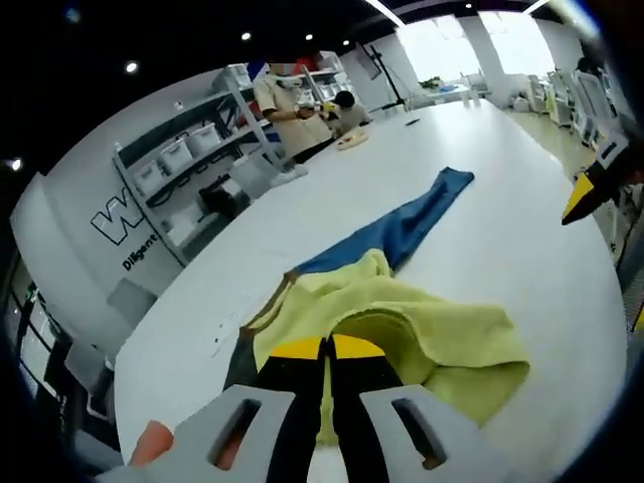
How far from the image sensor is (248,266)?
0.489 m

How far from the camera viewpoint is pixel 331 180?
2.340 feet

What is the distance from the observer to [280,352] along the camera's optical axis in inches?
3.28

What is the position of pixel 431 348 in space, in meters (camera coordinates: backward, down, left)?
(-0.146, 0.089, -0.086)

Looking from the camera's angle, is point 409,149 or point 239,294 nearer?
point 239,294

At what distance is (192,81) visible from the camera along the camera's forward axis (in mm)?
1899

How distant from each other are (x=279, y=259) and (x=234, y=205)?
5.570ft

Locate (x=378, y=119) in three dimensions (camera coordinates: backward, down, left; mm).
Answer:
(-1641, -1084, -462)

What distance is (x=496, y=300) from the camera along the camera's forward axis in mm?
167

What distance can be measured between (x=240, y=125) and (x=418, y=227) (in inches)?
108.59

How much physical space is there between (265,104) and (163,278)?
2.038 m

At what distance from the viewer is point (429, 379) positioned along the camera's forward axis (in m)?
0.144

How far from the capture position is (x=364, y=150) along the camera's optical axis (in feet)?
2.866

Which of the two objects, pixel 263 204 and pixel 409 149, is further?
pixel 263 204

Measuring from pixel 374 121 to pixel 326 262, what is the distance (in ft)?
5.673

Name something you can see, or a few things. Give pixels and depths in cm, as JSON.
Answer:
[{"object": "soft yellow fleece garment", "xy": [423, 327], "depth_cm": 15.5}]

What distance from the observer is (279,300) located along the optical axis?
0.329 m

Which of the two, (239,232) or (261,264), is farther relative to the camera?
(239,232)
